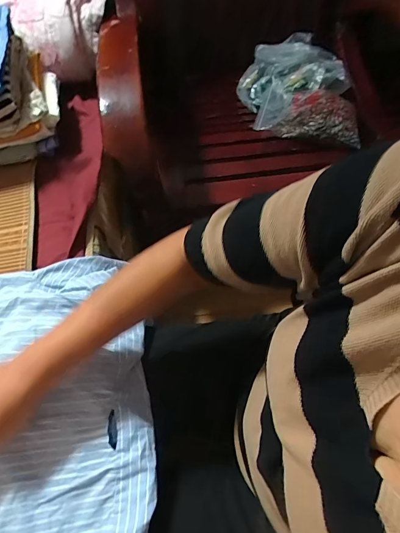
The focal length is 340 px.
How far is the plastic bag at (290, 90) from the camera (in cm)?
84.2
